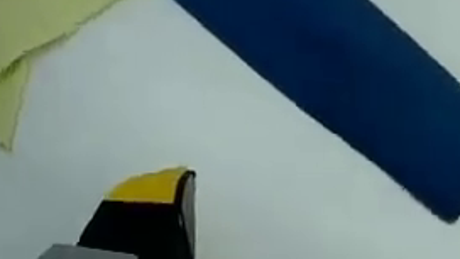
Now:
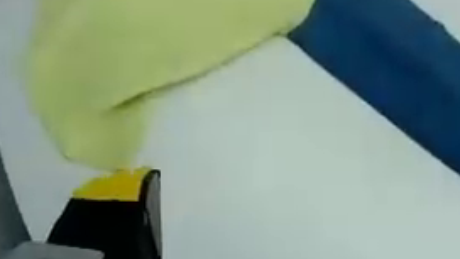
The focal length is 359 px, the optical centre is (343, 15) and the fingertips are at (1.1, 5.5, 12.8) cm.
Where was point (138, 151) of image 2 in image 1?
[18, 119]
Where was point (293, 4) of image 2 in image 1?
out of view
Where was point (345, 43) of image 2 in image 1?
out of view
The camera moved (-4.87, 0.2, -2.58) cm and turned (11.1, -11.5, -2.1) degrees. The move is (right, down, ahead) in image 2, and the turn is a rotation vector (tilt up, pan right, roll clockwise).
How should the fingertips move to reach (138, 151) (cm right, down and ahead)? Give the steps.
In image 1: (18, 119)
Lens distortion: too large to triangulate
Estimated depth ≈ 22.8 cm
Right of the camera ≈ -15.7 cm
Down from the camera ≈ 10.5 cm
From the fingertips = (right, down, depth) − fingertips = (-15.7, 10.5, 22.8) − (1.1, 5.5, 12.8) = (-16.8, 5.0, 10.0) cm
Would closing now pinch that exact spot? no
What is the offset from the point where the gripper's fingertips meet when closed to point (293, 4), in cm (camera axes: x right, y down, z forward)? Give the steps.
In image 1: out of view, so can't triangulate
Estimated depth ≈ 37.4 cm
Right of the camera = (x − centre x) × depth / focal length = (293 − 343) × 37.4 / 359 = -5.2 cm
Down from the camera = (y − centre y) × depth / focal length = (4 − 15) × 37.4 / 359 = -1.1 cm
From the fingertips = (right, down, depth) − fingertips = (-5.2, -1.1, 37.4) − (1.1, 5.5, 12.8) = (-6.3, -6.6, 24.6) cm
Would closing now pinch that exact spot? no
